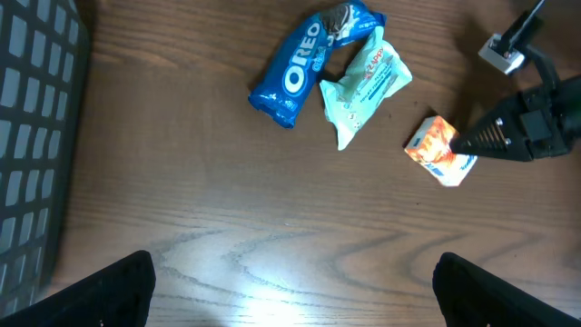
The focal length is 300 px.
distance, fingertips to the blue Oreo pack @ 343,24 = 11.6 inches
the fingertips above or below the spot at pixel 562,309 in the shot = above
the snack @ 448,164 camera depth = 13.8 inches
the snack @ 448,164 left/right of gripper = right
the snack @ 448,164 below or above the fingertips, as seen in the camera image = above
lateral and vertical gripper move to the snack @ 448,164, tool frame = 7.4 inches right, 3.3 inches down
